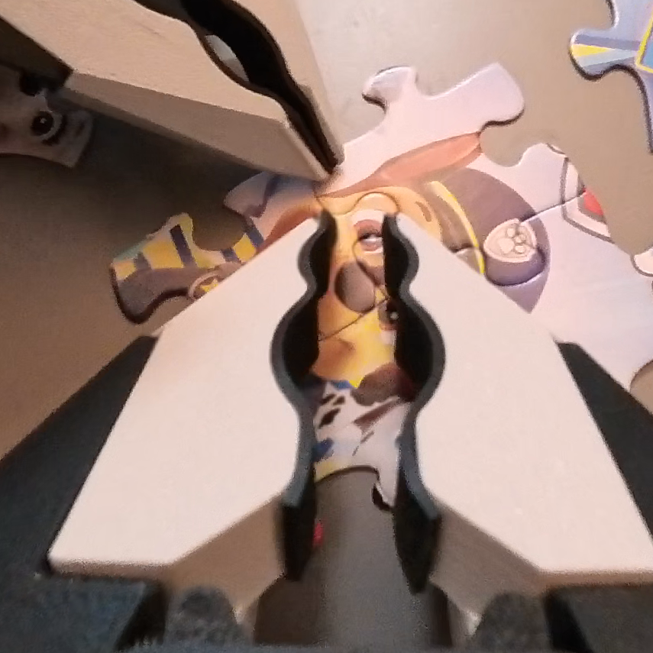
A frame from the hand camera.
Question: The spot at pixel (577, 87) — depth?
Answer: About 157 mm

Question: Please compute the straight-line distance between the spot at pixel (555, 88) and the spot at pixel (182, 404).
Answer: About 132 mm

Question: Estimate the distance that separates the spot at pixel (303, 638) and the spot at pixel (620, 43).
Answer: About 167 mm

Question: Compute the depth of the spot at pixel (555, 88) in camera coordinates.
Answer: About 158 mm

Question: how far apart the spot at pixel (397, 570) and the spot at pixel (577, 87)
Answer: About 130 mm

